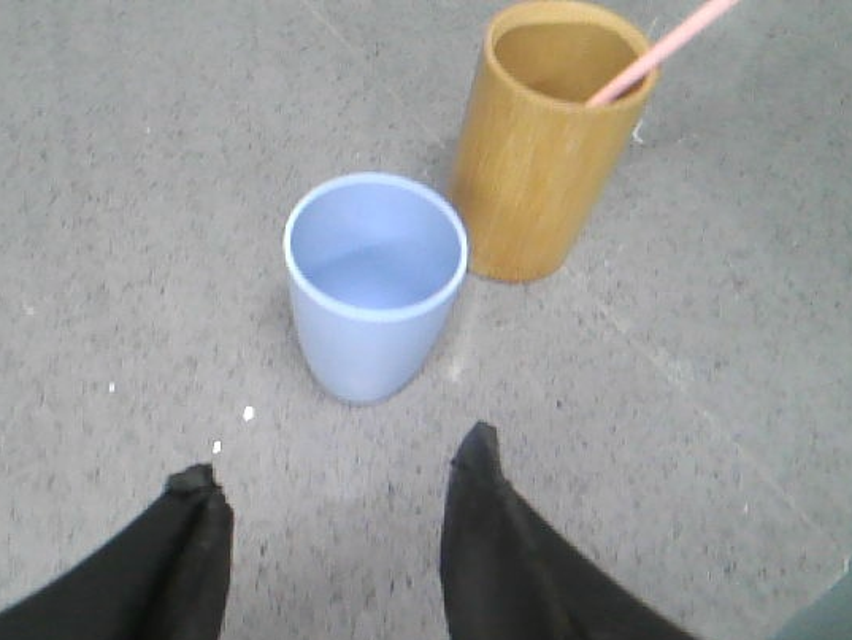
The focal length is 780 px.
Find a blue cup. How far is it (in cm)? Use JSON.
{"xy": [373, 242], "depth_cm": 38.2}
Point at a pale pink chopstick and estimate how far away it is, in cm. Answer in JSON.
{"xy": [613, 94], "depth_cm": 37.3}
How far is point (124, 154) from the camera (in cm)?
49.8
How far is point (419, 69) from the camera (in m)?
0.556
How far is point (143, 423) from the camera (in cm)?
40.0
